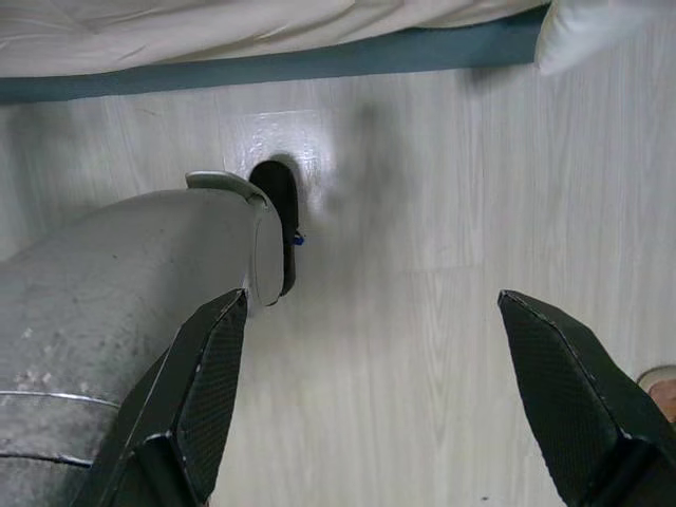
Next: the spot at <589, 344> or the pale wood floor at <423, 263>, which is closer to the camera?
The spot at <589, 344> is the nearer one.
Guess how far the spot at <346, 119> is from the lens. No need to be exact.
About 625 mm from the camera.
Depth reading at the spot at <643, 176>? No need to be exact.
That's 658 mm.
